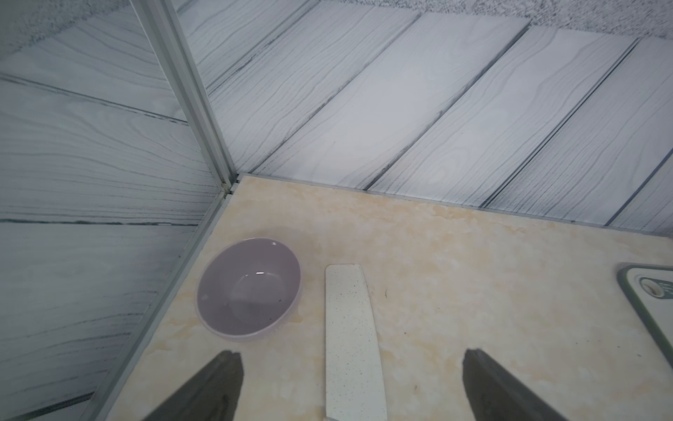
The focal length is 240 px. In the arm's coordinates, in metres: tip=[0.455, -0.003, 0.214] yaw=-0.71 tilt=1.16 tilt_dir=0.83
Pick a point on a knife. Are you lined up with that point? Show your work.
Knife: pixel (349, 328)
Spot straight below the gripper: (325, 394)
Error right in the picture ≈ 0.027 m
Error up in the picture ≈ 0.063 m
Picture right, in the arm's axes = (cos(yaw), sin(yaw)) = (cos(-0.71), sin(-0.71)) = (0.758, -0.652)
Picture up, in the arm's axes = (-sin(yaw), cos(yaw)) = (0.652, 0.758)
Move = error right * picture right + error up * picture up = 0.027 * (0.758, -0.652) + 0.063 * (0.652, 0.758) = (0.062, 0.030) m
New position = tip + move = (0.455, -0.003) + (0.062, 0.030) = (0.517, 0.027) m
Distance to move = sqrt(0.062^2 + 0.030^2) = 0.069 m
Lined up (within 0.02 m)? 0.069 >= 0.02, so no
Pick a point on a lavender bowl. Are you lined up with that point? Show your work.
Lavender bowl: pixel (250, 288)
Spot straight below the gripper: (325, 394)
Error right in the picture ≈ -0.103 m
Error up in the picture ≈ 0.106 m
Picture right, in the arm's axes = (cos(yaw), sin(yaw)) = (cos(-0.71), sin(-0.71)) = (0.758, -0.652)
Picture up, in the arm's axes = (-sin(yaw), cos(yaw)) = (0.652, 0.758)
Move = error right * picture right + error up * picture up = -0.103 * (0.758, -0.652) + 0.106 * (0.652, 0.758) = (-0.009, 0.148) m
New position = tip + move = (0.455, -0.003) + (-0.009, 0.148) = (0.446, 0.145) m
Distance to move = sqrt((-0.009)^2 + 0.148^2) = 0.148 m
Lined up (within 0.02 m)? 0.148 >= 0.02, so no
